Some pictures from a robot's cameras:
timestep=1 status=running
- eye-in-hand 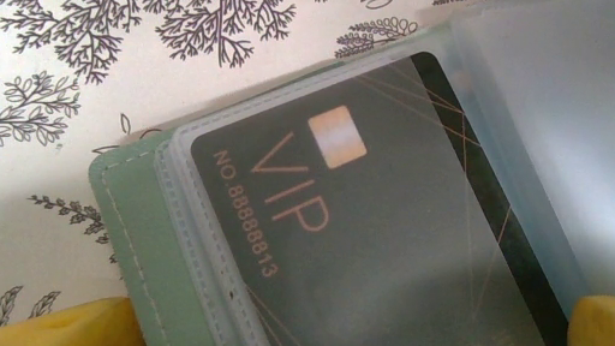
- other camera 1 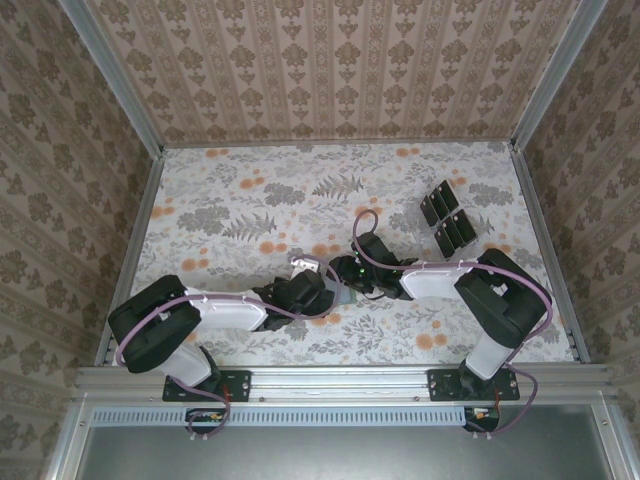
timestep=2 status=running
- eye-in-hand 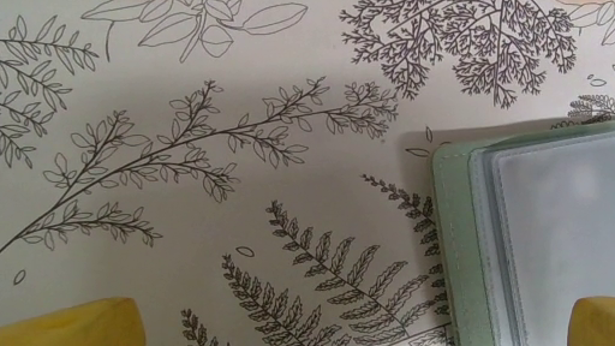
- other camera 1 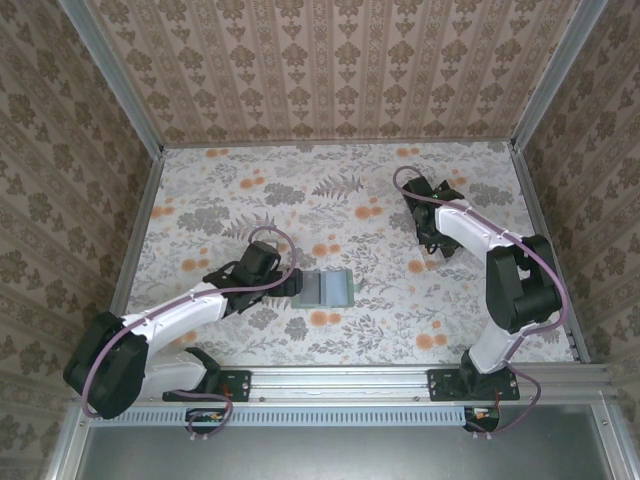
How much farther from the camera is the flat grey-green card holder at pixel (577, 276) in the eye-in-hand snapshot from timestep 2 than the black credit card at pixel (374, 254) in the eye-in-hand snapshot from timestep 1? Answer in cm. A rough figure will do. 5 centimeters.
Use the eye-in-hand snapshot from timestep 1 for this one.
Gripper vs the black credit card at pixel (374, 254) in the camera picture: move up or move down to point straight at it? Up.
